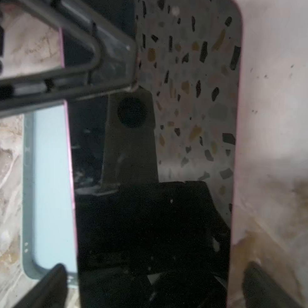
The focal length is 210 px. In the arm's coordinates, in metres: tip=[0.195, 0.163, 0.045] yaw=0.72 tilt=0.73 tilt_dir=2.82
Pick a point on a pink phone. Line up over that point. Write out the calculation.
Pink phone: pixel (152, 162)
Where the gripper would land: (164, 264)
Gap right in the picture ≈ -0.002 m
Gap up in the picture ≈ 0.047 m
Picture right, in the arm's axes = (cos(yaw), sin(yaw)) = (cos(0.72), sin(0.72)) = (0.752, 0.659)
Picture up, in the arm's axes = (-sin(yaw), cos(yaw)) = (-0.659, 0.752)
Move = gap right × picture right + gap up × picture up = -0.002 × (0.752, 0.659) + 0.047 × (-0.659, 0.752) = (-0.032, 0.034) m
New position = tip + move = (0.195, 0.163) + (-0.032, 0.034) = (0.163, 0.197) m
Distance to move = √((-0.032)² + 0.034²) = 0.047 m
Lined up before moving (within 0.02 m)? 0.047 ≥ 0.02, so no
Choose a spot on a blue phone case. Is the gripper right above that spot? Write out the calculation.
Blue phone case: pixel (51, 179)
Where the gripper would land: (164, 264)
Gap right in the picture ≈ -0.101 m
Gap up in the picture ≈ 0.042 m
Picture right, in the arm's axes = (cos(yaw), sin(yaw)) = (cos(0.72), sin(0.72)) = (0.752, 0.659)
Picture up, in the arm's axes = (-sin(yaw), cos(yaw)) = (-0.659, 0.752)
Move = gap right × picture right + gap up × picture up = -0.101 × (0.752, 0.659) + 0.042 × (-0.659, 0.752) = (-0.104, -0.035) m
New position = tip + move = (0.195, 0.163) + (-0.104, -0.035) = (0.091, 0.128) m
Distance to move = √((-0.104)² + (-0.035)²) = 0.110 m
Lined up (within 0.02 m)? 0.110 ≥ 0.02, so no
